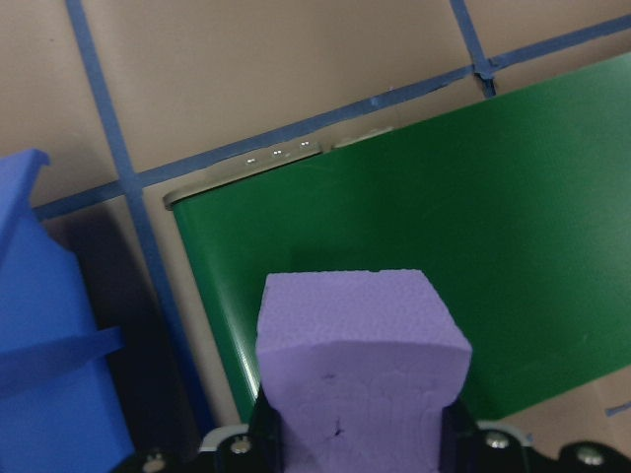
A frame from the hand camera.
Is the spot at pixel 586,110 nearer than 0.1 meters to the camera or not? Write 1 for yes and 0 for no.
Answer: 0
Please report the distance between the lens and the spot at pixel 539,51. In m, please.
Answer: 0.309
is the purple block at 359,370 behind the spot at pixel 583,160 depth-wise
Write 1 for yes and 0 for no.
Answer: 0
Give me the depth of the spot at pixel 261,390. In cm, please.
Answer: 14.0
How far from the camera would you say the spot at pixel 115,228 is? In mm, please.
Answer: 282
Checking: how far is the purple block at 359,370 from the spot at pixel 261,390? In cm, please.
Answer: 3.1
